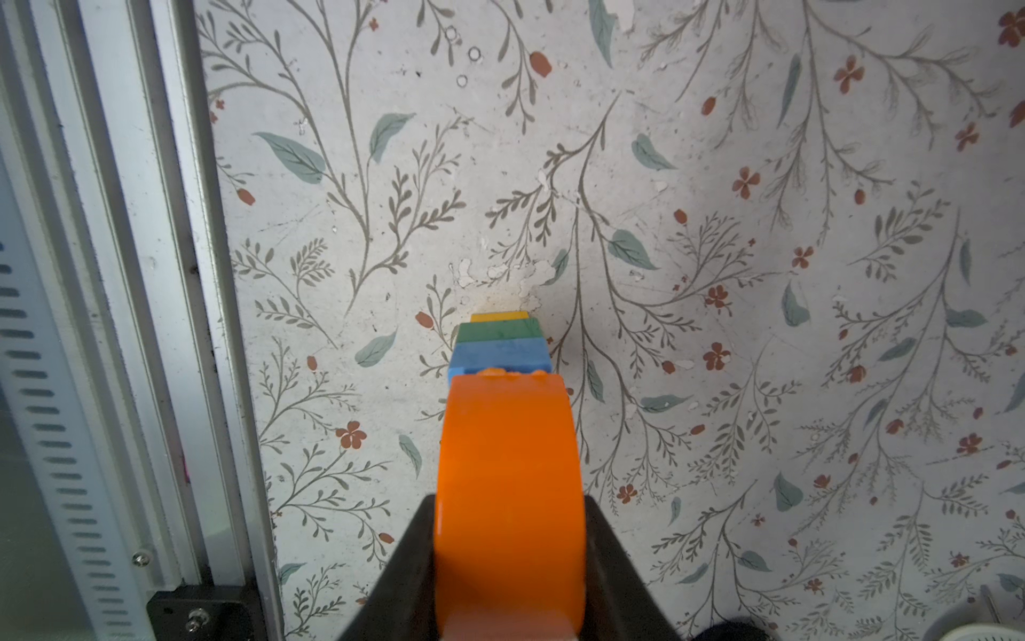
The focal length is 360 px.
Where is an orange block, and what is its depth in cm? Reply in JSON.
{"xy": [510, 539], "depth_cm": 7.6}
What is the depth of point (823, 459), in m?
0.245
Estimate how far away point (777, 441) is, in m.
0.239
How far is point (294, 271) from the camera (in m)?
0.192
